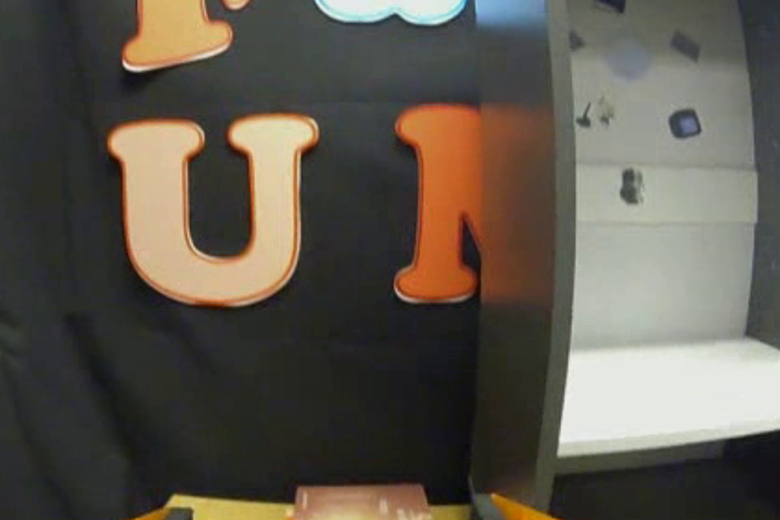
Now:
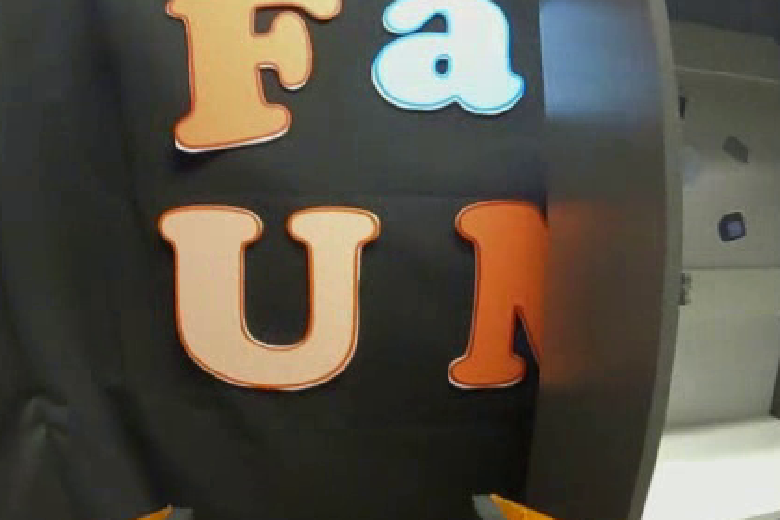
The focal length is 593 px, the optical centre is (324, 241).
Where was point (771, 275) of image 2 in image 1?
[735, 178]
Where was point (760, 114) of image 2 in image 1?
[711, 12]
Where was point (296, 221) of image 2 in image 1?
[236, 130]
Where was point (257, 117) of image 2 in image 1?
[200, 35]
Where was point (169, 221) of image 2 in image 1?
[118, 138]
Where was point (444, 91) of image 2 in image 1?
[384, 4]
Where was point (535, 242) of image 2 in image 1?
[474, 144]
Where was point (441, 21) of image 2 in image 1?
out of view
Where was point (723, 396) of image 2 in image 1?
[690, 310]
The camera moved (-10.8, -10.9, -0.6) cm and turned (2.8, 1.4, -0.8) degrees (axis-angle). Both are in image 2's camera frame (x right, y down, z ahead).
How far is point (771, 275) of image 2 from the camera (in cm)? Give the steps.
Match in image 1: (735, 178)
Lens distortion: too large to triangulate
Depth by eye ≈ 65.3 cm
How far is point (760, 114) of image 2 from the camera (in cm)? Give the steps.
Match in image 1: (711, 12)
Lens distortion: too large to triangulate
Depth by eye ≈ 66.3 cm
